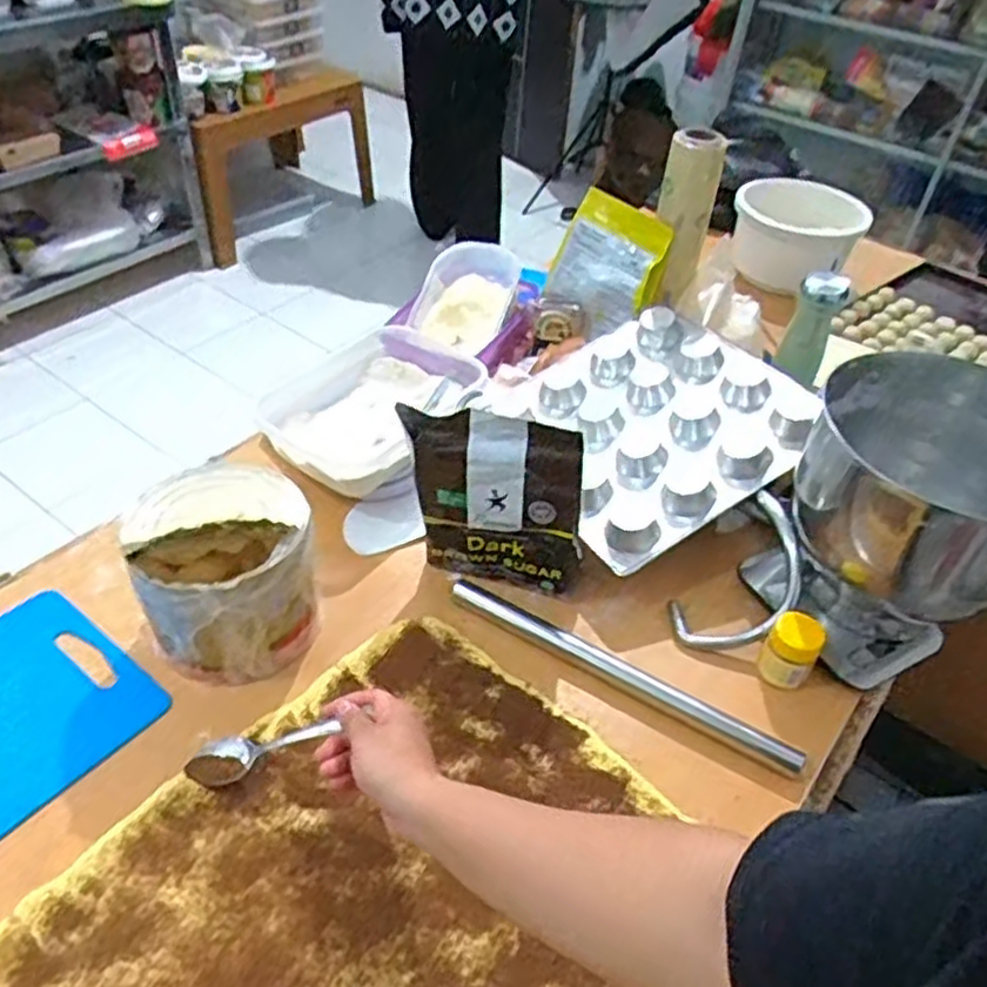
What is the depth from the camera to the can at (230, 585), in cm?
72.8
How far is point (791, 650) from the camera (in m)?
0.739
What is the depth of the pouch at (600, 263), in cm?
107.2
